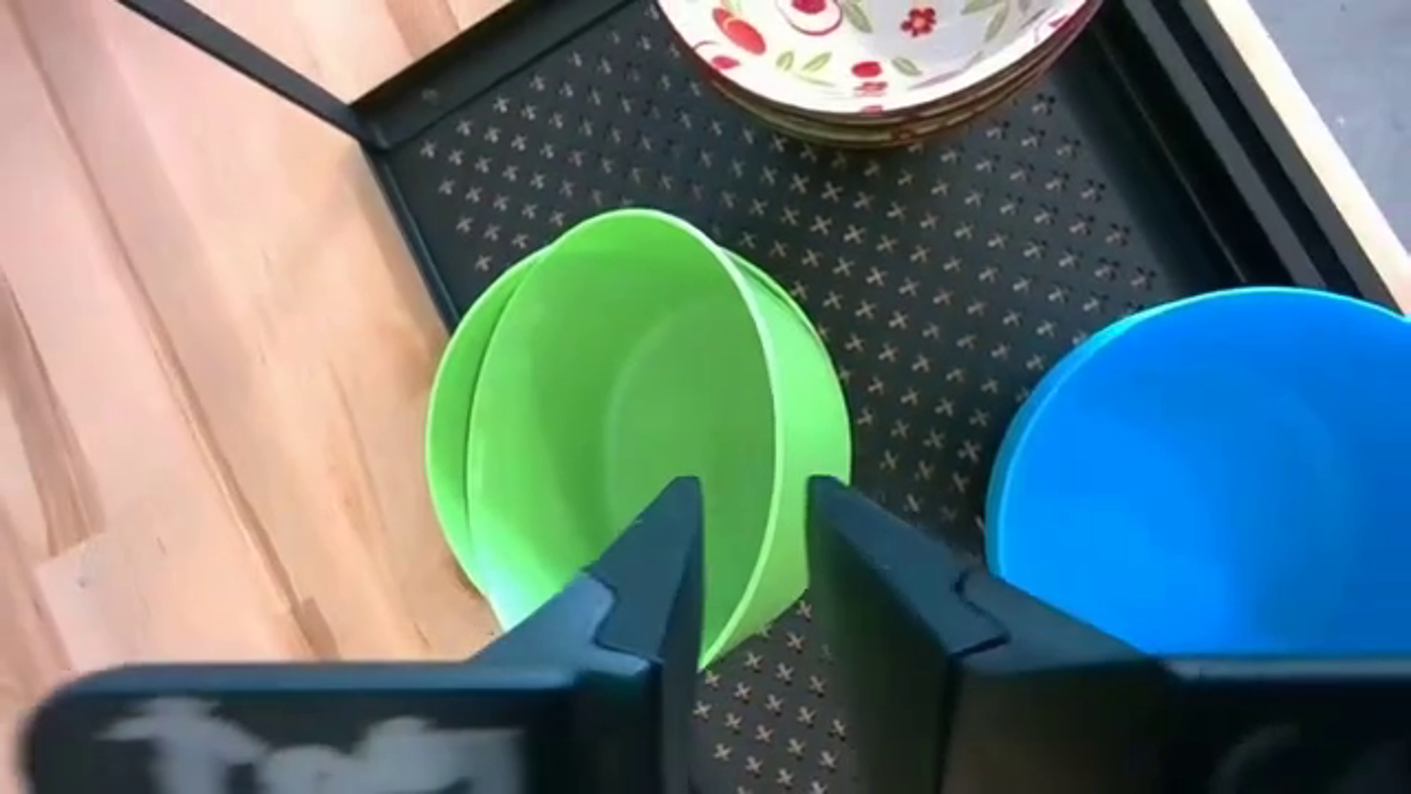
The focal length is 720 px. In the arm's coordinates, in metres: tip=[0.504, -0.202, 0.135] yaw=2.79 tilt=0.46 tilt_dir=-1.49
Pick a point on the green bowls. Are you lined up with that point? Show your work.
Green bowls: at (642, 431)
Going straight down, the gripper lands at: (816, 471)
Gap right in the picture ≈ -0.054 m
Gap up in the picture ≈ 0.012 m
Picture right, in the arm's axes = (cos(yaw), sin(yaw)) = (cos(2.79), sin(2.79)) = (-0.939, 0.344)
Picture up, in the arm's axes = (-sin(yaw), cos(yaw)) = (-0.344, -0.939)
Move = gap right · picture right + gap up · picture up = -0.054 · (-0.939, 0.344) + 0.012 · (-0.344, -0.939) = (0.047, -0.030) m
Goal = tip + move = (0.504, -0.202) + (0.047, -0.030) = (0.551, -0.232) m
Length of the move = √(0.047² + (-0.030)²) = 0.056 m
Lined up (within 0.02 m)? 0.056 ≥ 0.02, so no
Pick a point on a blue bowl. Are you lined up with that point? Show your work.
Blue bowl: at (1202, 473)
Going straight down, the gripper lands at: (816, 471)
Gap right in the picture ≈ 0.110 m
Gap up in the picture ≈ 0.002 m
Picture right, in the arm's axes = (cos(yaw), sin(yaw)) = (cos(2.79), sin(2.79)) = (-0.939, 0.344)
Picture up, in the arm's axes = (-sin(yaw), cos(yaw)) = (-0.344, -0.939)
Move = gap right · picture right + gap up · picture up = 0.110 · (-0.939, 0.344) + 0.002 · (-0.344, -0.939) = (-0.104, 0.036) m
Goal = tip + move = (0.504, -0.202) + (-0.104, 0.036) = (0.400, -0.166) m
Length of the move = √((-0.104)² + 0.036²) = 0.110 m
Lined up (within 0.02 m)? 0.110 ≥ 0.02, so no
